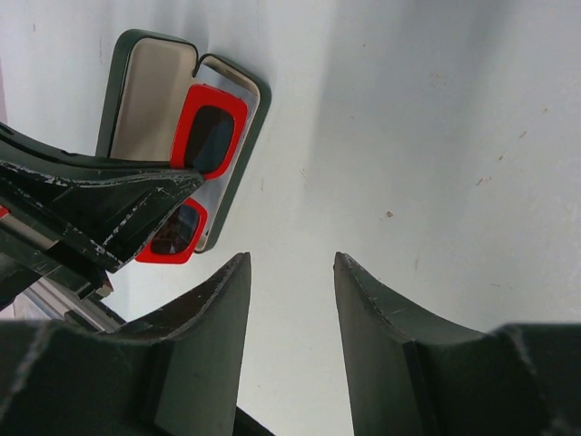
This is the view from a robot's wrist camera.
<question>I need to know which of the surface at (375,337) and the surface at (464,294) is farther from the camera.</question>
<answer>the surface at (464,294)</answer>
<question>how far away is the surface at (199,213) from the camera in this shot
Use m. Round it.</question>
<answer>0.28 m</answer>
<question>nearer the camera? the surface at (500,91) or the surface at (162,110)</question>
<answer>the surface at (500,91)</answer>
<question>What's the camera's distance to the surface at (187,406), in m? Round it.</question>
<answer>0.07 m</answer>
